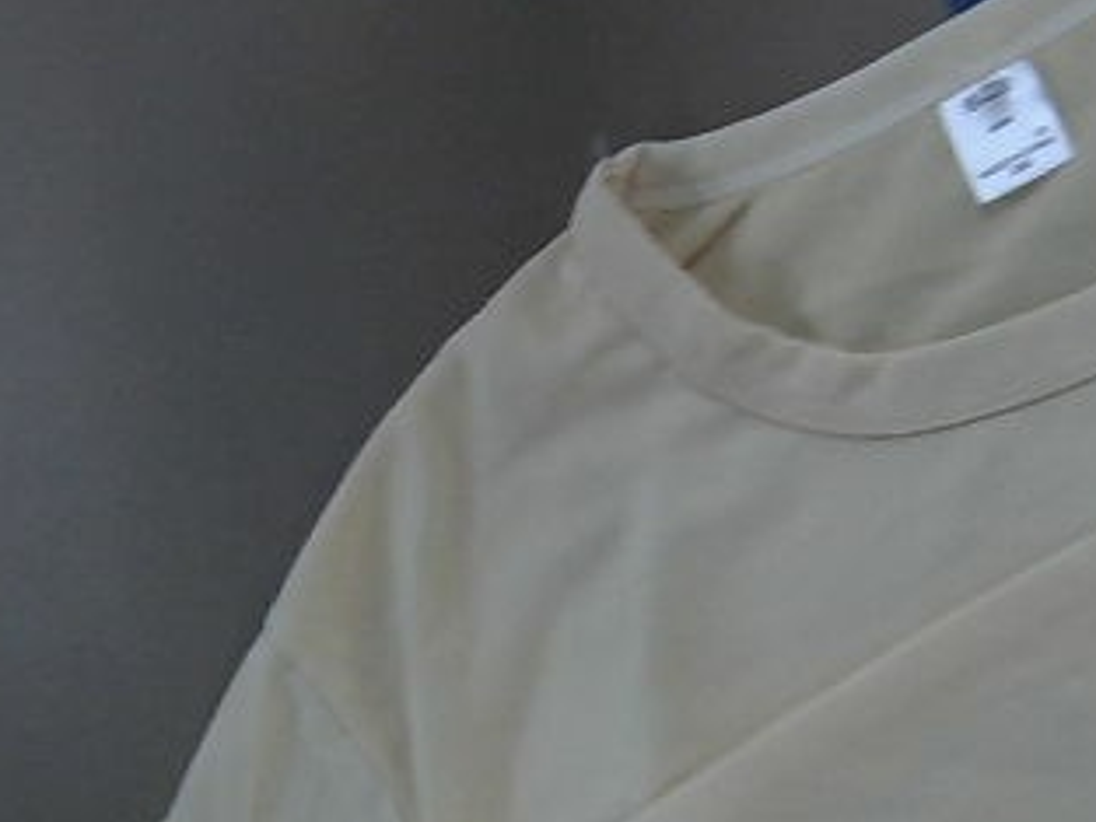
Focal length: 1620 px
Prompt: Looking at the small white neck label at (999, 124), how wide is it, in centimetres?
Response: 2.1 cm

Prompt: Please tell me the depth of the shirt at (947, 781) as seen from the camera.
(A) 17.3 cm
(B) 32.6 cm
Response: (B)

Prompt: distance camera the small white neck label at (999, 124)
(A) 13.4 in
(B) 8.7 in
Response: (A)

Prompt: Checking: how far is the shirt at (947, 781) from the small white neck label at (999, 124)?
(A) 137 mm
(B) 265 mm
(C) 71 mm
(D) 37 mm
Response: (A)

